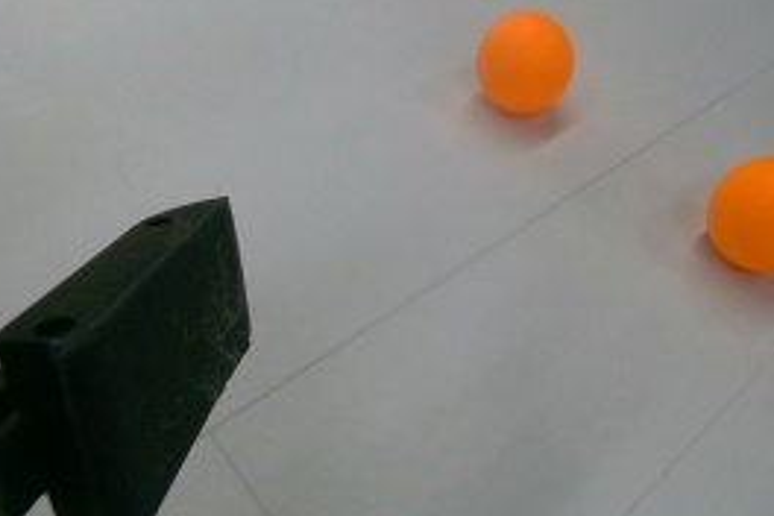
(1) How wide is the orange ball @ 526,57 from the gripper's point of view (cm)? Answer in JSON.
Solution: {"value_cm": 3.9}
